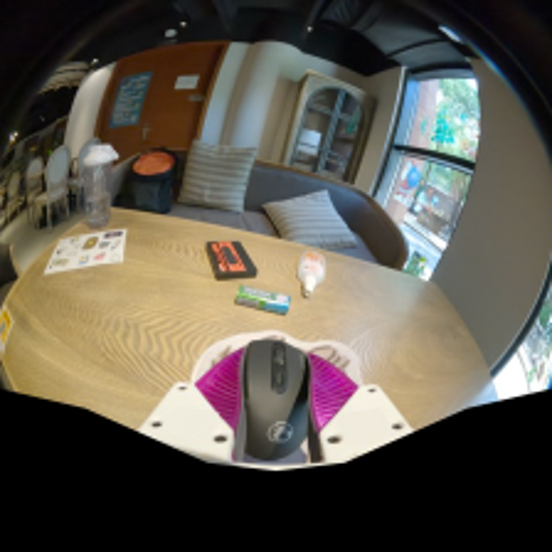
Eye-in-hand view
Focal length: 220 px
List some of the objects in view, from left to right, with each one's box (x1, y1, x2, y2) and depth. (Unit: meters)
gray sofa: [108, 153, 407, 269], 1.220 m
black bag: [128, 148, 177, 214], 0.976 m
striped pillow: [177, 140, 256, 212], 1.177 m
black orange cassette tape: [207, 242, 256, 278], 0.410 m
green battery pack: [234, 286, 291, 315], 0.337 m
striped pillow: [264, 190, 357, 249], 1.180 m
wooden glass cabinet: [283, 69, 375, 182], 1.749 m
clear plastic bottle: [298, 251, 325, 298], 0.461 m

